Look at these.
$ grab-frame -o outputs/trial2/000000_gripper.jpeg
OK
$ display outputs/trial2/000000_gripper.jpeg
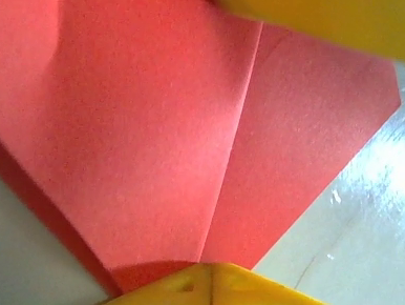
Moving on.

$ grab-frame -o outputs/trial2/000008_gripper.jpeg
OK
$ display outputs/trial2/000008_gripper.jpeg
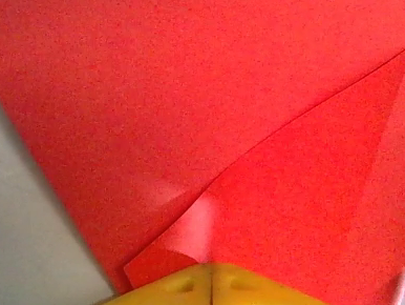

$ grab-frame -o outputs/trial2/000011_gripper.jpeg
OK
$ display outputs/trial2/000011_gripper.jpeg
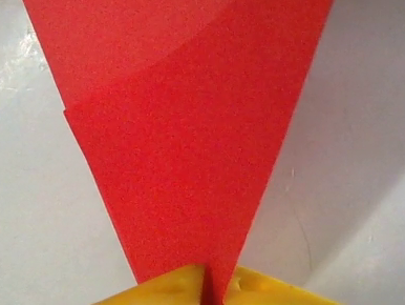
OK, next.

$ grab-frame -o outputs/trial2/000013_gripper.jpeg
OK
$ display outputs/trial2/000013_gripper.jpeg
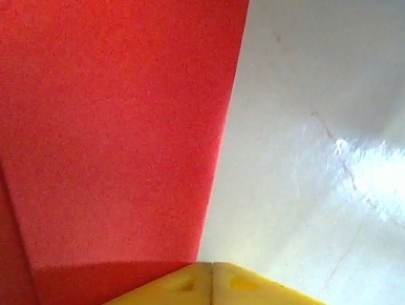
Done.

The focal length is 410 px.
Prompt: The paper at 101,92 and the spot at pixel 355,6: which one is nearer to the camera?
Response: Pretty sure it's the paper at 101,92.

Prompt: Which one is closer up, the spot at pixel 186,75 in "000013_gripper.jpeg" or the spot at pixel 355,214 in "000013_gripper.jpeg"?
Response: I'd say the spot at pixel 186,75 in "000013_gripper.jpeg".

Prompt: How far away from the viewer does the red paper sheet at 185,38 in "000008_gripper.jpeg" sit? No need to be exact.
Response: Somewhere near 0.08m.

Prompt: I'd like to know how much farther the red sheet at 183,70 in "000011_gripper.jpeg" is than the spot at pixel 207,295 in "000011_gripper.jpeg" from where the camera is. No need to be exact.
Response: 0.02m more distance.

